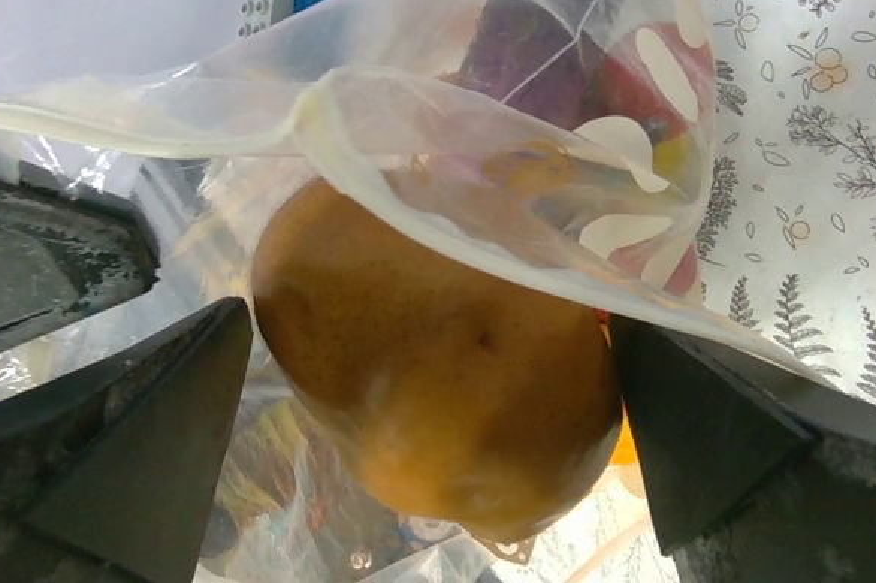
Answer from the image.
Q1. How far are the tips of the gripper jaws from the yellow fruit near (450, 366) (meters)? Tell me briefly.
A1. The separation between the fingertips and the yellow fruit near (450, 366) measures 0.032 m.

